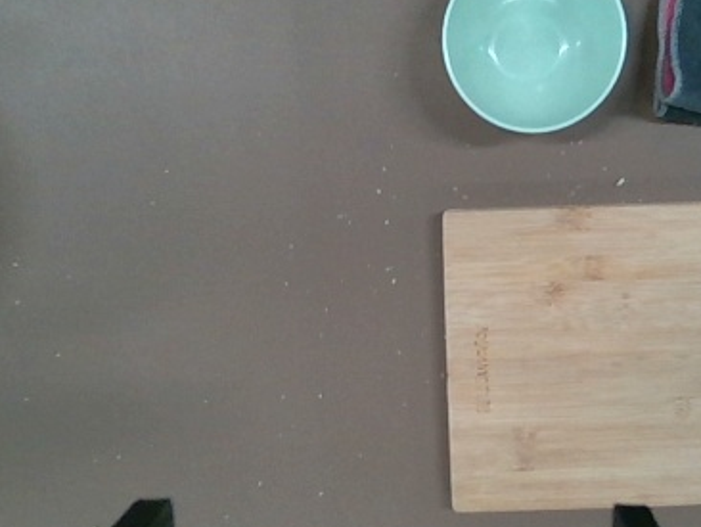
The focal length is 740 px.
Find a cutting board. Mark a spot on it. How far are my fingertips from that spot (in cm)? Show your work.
Where the fingertips would meet: at (400, 522), depth: about 16.4 cm
Cutting board: at (600, 324), depth: about 55.3 cm
Ahead = object depth - fingertip depth = 55.3 - 16.4 = 38.9 cm
Right of the fingertips: about 12.4 cm
Down from the fingertips: about -0.6 cm
Distance = sqrt(ahead^2 + right^2 + down^2) = sqrt(38.9^2 + 12.4^2 + (-0.6)^2) = 40.8 cm
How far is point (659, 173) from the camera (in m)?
0.547
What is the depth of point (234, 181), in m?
0.548
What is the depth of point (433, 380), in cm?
57.5
